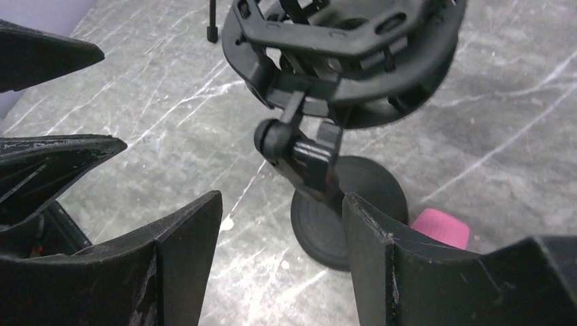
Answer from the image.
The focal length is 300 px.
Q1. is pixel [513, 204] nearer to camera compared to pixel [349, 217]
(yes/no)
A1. no

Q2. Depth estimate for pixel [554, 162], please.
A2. 24.5 cm

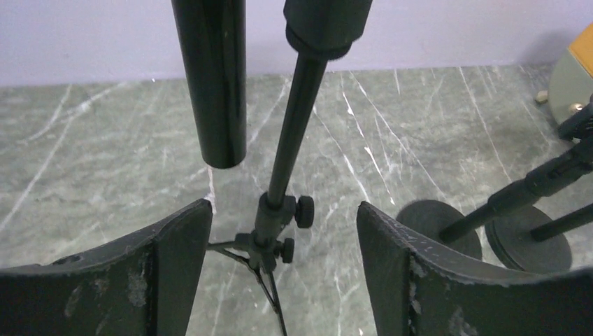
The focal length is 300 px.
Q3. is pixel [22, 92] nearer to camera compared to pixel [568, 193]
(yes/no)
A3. yes

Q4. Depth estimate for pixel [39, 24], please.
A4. 34.6 cm

